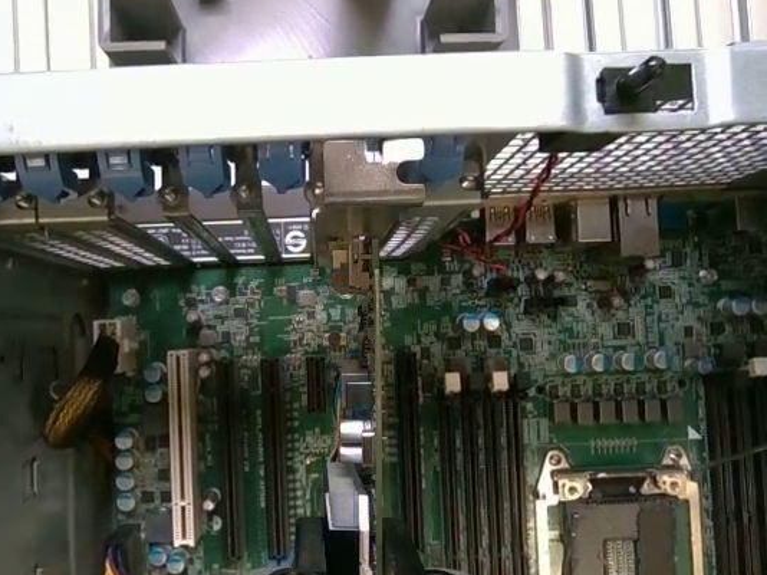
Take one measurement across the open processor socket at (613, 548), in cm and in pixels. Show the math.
Physical span ≈ 7.7 cm
Opposite edges: (538, 550), (703, 546)
Span in pixels = sqrt((703 - 538)^2 + (550 - 546)^2) = 165 px
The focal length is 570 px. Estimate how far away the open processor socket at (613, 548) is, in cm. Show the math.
Depth = focal length * physical span / span in pixels = 570 * 7.7 / 165 = 26.6 cm
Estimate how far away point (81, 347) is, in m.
0.250
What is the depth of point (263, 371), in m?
0.258
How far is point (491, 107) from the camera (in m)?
0.114
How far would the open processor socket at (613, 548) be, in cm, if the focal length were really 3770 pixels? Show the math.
Depth = focal length * physical span / span in pixels = 3770 * 7.7 / 165 = 175.9 cm
